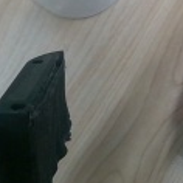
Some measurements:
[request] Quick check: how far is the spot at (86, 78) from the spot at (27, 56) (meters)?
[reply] About 0.036 m.
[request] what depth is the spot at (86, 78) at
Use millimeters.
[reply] About 184 mm.
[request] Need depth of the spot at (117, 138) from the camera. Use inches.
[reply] About 7.0 in.
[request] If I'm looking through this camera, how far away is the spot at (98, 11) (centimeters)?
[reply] About 18.6 cm.
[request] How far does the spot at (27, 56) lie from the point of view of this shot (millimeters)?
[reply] About 190 mm.
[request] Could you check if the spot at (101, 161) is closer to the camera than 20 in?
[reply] Yes.
